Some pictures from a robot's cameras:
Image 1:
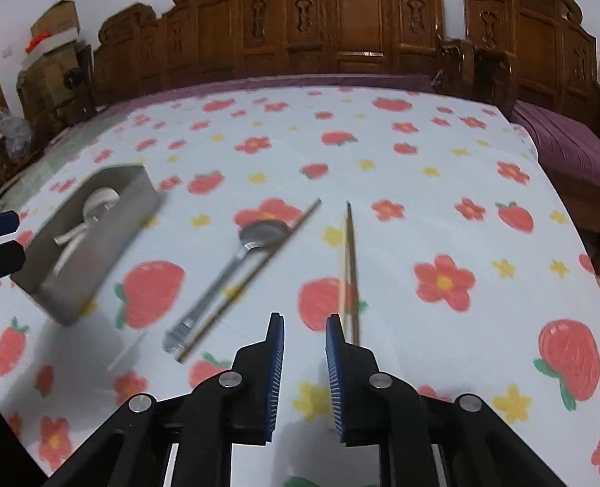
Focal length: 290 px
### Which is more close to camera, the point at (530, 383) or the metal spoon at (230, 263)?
the point at (530, 383)

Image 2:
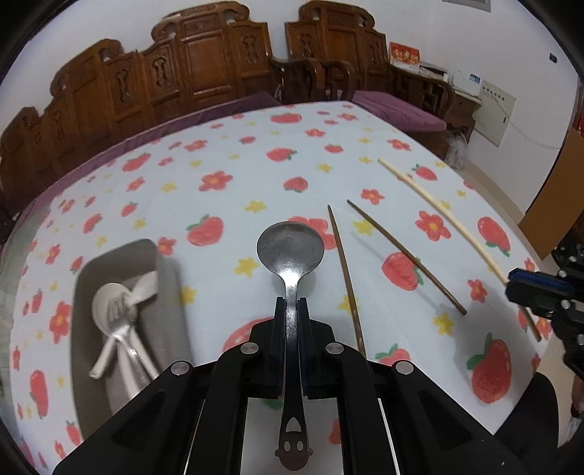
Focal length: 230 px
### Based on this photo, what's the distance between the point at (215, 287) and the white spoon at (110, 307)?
13 cm

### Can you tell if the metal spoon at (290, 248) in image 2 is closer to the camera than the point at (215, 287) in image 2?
yes

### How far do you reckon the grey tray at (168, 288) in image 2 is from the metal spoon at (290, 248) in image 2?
12 cm

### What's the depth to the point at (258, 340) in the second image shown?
9 cm

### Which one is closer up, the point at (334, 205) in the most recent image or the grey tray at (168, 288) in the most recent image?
the grey tray at (168, 288) in the most recent image

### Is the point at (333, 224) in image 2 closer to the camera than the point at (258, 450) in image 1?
no

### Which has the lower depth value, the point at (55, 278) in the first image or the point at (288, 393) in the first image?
the point at (288, 393) in the first image

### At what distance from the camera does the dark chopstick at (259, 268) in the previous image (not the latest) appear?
26 cm

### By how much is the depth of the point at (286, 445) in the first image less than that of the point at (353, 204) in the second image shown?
14 cm

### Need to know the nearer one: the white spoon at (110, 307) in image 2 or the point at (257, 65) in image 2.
the white spoon at (110, 307) in image 2

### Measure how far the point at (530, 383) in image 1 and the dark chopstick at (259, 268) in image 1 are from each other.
24 cm

